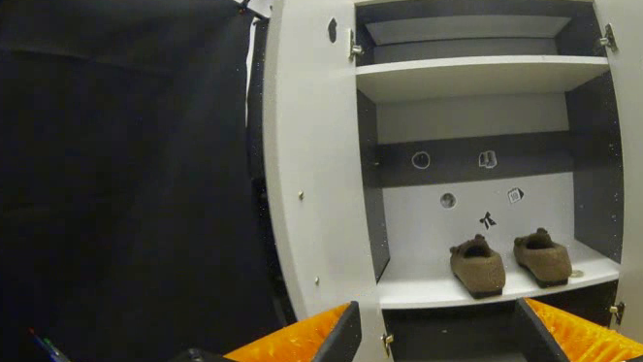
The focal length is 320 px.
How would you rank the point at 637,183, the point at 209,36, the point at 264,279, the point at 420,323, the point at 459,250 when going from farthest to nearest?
the point at 264,279 → the point at 209,36 → the point at 420,323 → the point at 459,250 → the point at 637,183

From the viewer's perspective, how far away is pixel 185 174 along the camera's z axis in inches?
38.59

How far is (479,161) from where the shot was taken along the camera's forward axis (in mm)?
618

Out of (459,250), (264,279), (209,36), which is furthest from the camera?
(264,279)

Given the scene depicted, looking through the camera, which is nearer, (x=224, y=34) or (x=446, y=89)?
(x=446, y=89)

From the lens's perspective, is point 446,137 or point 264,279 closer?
point 446,137

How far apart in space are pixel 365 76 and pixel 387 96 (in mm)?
157

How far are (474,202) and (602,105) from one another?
37.2 centimetres

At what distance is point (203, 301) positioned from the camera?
38.04 inches

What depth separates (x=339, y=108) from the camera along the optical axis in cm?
42.0

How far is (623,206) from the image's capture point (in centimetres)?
34.3

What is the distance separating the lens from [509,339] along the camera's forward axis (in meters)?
0.503

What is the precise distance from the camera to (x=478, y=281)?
447mm

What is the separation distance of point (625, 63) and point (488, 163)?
1.279 feet

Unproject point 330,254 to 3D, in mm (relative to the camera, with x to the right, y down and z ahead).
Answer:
(6, 94, 347)

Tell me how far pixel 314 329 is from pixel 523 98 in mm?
704

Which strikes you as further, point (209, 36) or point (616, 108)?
point (209, 36)

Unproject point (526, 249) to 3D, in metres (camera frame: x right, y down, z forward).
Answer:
(0.358, 0.151, 0.459)

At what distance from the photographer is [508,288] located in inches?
17.41

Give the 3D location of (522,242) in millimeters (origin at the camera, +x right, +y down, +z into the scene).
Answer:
(372, 142, 491)

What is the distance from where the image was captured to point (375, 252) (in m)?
0.592

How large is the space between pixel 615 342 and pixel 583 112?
2.094 feet

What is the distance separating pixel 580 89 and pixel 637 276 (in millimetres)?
459
